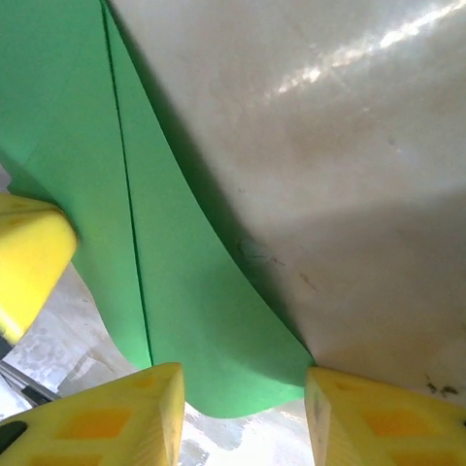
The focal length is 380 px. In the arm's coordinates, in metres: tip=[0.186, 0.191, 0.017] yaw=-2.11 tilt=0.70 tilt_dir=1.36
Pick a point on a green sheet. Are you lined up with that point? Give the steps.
Green sheet: pixel (40, 75)
Going straight down, the gripper lands at: (264, 360)
Offset right in the image ≈ -0.070 m
Offset up in the image ≈ 0.059 m
Image right, in the arm's axes = (cos(yaw), sin(yaw)) = (cos(-2.11), sin(-2.11)) = (-0.513, -0.858)
Image up, in the arm's axes = (-sin(yaw), cos(yaw)) = (0.858, -0.513)
Move = offset right · image right + offset up · image up = -0.070 · (-0.513, -0.858) + 0.059 · (0.858, -0.513) = (0.087, 0.030) m
Target = tip + move = (0.186, 0.191) + (0.087, 0.030) = (0.273, 0.221) m
Length of the move = √(0.087² + 0.030²) = 0.092 m
Lined up (within 0.02 m)? 0.092 ≥ 0.02, so no
